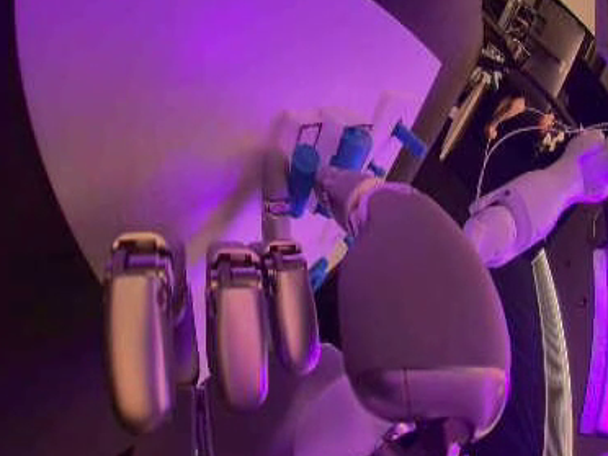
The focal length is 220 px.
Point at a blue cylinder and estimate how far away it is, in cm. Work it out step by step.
Position in the image: (353, 151)
Endpoints: (338, 142), (367, 155)
Apparent size = √((367 − 338)² + (155 − 142)²) = 32 px
Actual size ≈ 2.2 cm
Distance = focal length × actual size / apparent size = 220 × 2.2 / 32 = 15.1 cm
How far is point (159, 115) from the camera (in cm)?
6.7
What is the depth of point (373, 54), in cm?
14.2
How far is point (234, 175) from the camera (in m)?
0.12
